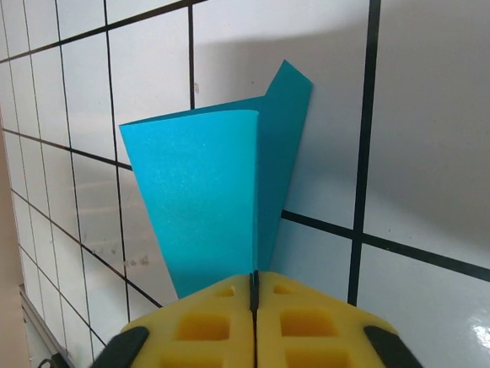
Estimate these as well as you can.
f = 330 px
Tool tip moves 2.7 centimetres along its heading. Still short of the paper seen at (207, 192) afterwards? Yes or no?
Yes
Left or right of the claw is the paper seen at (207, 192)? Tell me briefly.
Left, that's it.
